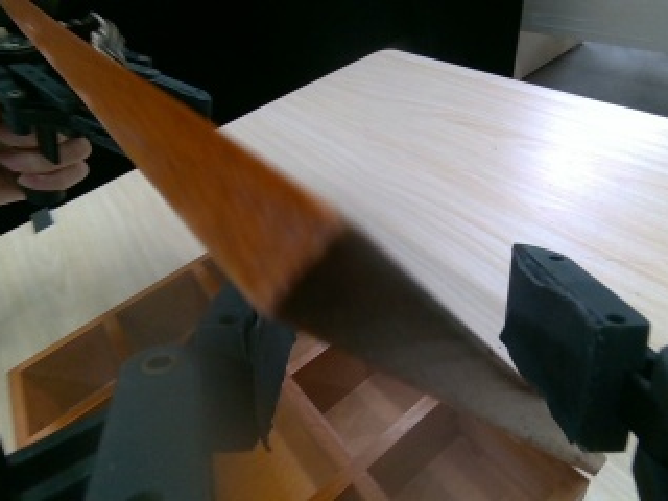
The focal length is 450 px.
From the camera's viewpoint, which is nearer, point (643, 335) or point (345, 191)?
point (643, 335)

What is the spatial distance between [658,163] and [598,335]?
0.392 meters

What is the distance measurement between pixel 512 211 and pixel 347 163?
18.5cm

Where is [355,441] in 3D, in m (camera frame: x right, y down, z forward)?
(0.013, 0.110, 0.259)

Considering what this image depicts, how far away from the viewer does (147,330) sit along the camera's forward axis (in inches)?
12.67

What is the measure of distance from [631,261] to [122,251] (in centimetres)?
44.2

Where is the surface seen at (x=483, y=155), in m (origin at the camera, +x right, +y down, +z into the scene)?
(0.146, -0.093, 0.434)

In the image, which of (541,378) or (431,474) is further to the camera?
(431,474)

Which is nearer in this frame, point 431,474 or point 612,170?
point 431,474

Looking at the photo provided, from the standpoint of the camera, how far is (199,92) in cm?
28.2

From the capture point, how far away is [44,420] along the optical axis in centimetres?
27.6

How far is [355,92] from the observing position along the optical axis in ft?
1.986

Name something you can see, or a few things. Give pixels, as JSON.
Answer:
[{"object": "lid", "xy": [234, 220]}]

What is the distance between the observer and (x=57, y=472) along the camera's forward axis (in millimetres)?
64

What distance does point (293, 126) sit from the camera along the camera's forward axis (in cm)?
57.4

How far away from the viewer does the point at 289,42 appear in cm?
101.8

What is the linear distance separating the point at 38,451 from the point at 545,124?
48.9 centimetres

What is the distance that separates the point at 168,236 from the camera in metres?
0.457
